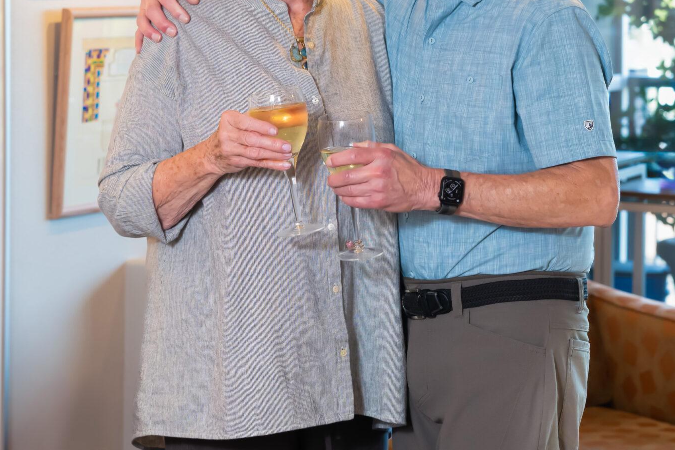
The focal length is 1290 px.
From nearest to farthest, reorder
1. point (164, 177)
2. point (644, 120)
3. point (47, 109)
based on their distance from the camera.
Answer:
point (164, 177) → point (47, 109) → point (644, 120)

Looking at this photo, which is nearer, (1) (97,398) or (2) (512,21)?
(2) (512,21)

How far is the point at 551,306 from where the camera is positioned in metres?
1.87

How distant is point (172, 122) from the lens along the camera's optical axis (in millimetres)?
1792

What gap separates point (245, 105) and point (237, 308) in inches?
11.0

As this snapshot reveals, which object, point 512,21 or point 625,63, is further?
point 625,63

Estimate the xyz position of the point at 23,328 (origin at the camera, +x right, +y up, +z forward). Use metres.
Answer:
(-0.73, -0.24, 3.01)

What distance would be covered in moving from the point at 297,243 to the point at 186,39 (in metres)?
0.33

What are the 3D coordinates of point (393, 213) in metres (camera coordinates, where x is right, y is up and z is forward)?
(0.08, 0.02, 1.91)

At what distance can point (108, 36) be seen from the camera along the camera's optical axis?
311 centimetres

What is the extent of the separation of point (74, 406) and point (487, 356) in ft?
5.32

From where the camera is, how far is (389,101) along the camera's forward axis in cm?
195

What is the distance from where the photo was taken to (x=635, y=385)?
3.61 m

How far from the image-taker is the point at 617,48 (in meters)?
4.67

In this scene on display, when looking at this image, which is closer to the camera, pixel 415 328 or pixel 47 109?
pixel 415 328

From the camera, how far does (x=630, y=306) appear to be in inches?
144

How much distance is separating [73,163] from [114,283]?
0.40m

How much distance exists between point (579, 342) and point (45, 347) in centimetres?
159

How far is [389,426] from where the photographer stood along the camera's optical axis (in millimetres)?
1907

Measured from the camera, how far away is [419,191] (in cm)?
170

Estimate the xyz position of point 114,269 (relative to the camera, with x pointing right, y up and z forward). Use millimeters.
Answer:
(-573, -115, 3324)

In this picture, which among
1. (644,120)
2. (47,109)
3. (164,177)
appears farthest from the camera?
(644,120)

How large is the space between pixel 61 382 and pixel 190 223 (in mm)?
1489
